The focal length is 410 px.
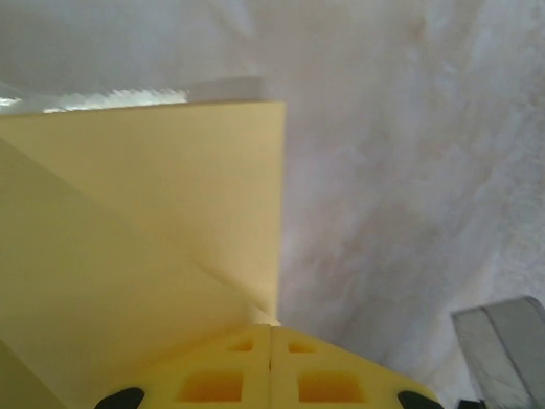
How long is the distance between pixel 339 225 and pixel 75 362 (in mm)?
89

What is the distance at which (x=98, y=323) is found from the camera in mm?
77

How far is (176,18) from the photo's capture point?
0.081m

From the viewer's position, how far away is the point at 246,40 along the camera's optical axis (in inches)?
3.73

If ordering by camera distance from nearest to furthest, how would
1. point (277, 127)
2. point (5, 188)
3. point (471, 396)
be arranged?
1. point (5, 188)
2. point (277, 127)
3. point (471, 396)

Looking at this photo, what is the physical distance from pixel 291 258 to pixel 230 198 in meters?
0.034

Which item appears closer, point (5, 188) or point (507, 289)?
point (5, 188)

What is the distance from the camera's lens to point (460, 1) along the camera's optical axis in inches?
6.45

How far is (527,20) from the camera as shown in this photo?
0.222 m

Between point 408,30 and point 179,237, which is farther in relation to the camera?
point 408,30

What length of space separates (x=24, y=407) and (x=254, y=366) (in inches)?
1.77

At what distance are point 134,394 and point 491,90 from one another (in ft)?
0.704

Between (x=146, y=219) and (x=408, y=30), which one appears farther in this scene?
(x=408, y=30)

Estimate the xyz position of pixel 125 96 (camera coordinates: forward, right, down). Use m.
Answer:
(0.078, -0.028, -0.021)

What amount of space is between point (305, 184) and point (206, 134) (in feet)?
0.133

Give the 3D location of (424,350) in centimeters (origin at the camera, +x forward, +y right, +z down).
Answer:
(22.2, 8.1, 7.9)

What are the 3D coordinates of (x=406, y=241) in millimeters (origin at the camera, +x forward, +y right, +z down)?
(177, 57, 16)

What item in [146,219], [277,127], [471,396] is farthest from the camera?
[471,396]

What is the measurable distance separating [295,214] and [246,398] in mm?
66

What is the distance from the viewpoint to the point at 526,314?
103mm

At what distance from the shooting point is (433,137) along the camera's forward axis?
0.174m

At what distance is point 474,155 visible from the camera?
0.211 metres

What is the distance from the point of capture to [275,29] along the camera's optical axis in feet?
0.328
